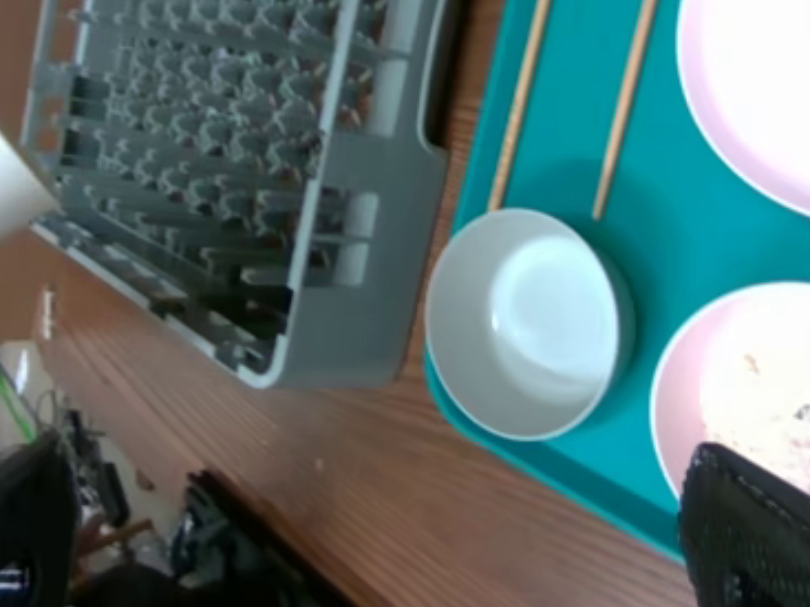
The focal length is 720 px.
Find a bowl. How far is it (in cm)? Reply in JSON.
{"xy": [526, 294], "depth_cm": 42.2}
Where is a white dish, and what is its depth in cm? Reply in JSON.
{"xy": [806, 131], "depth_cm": 32.4}
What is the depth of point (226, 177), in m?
0.619
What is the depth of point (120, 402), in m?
0.790
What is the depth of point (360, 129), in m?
0.434
